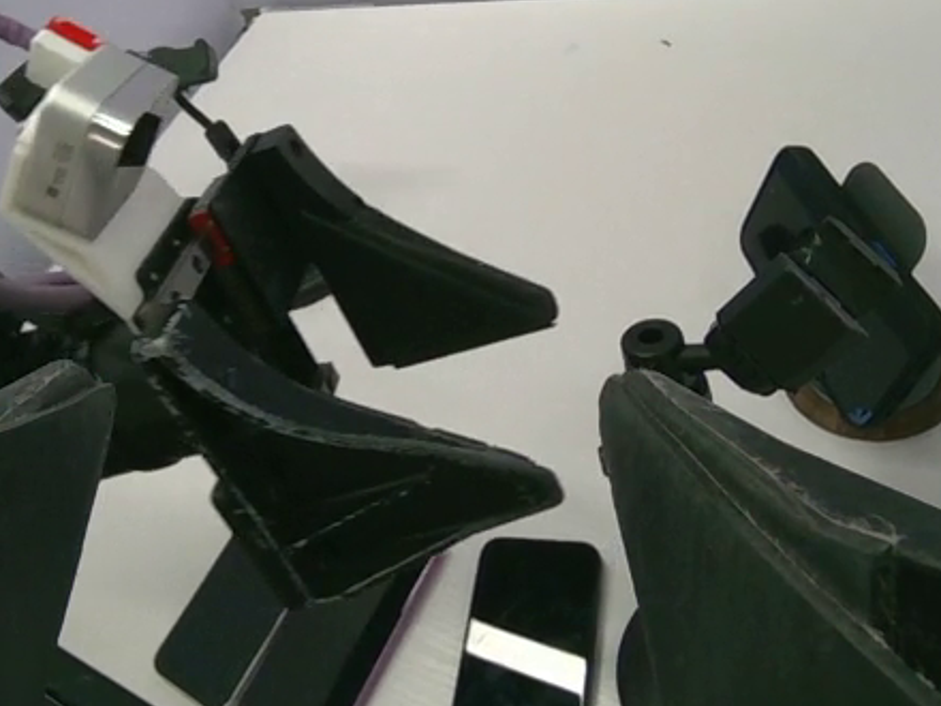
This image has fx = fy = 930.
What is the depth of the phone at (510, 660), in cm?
49.6
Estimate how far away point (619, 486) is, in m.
0.14
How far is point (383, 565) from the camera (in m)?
0.27
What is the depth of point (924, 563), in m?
0.07
